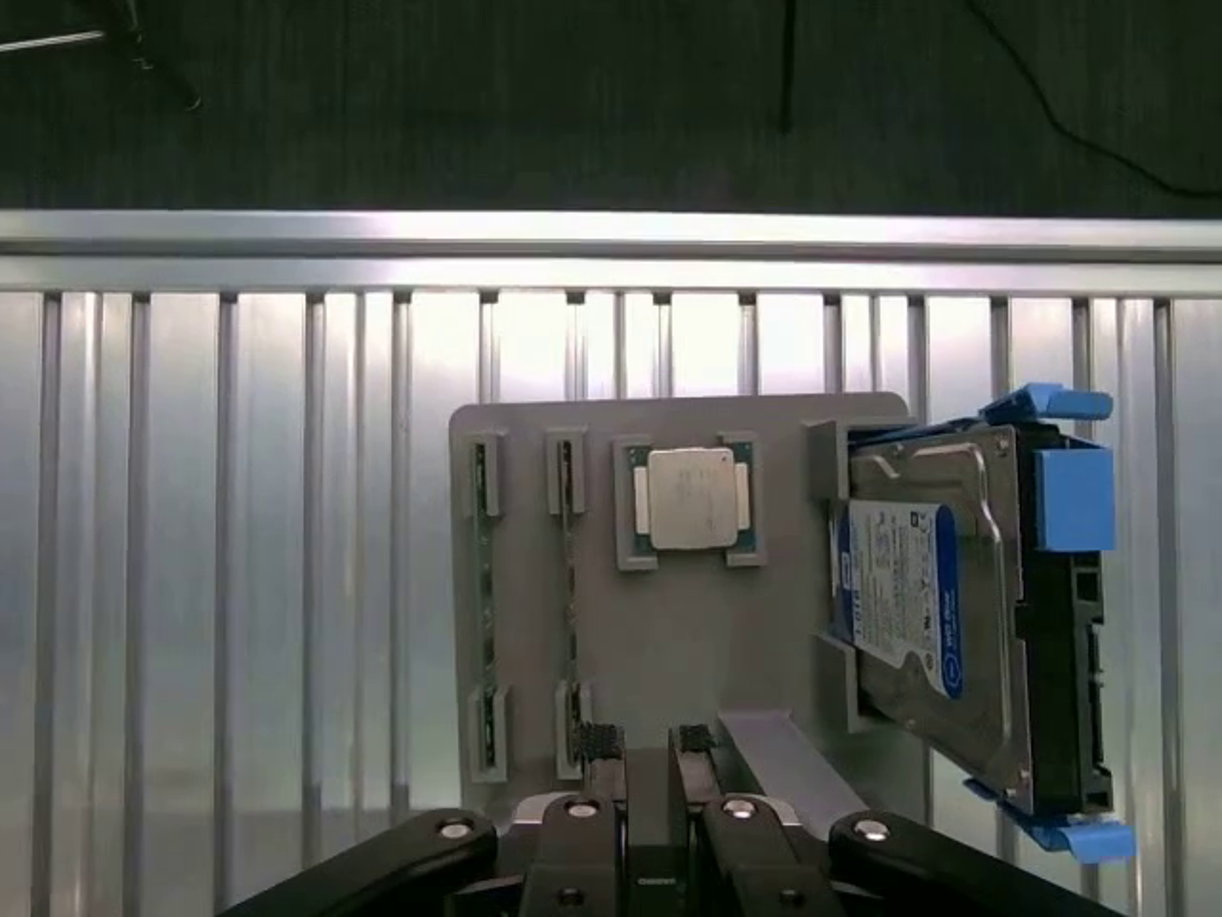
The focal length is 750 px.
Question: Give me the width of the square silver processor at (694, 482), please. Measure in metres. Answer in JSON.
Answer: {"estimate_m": 0.039}

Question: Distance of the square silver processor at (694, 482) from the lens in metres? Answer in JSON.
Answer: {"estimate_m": 0.324}

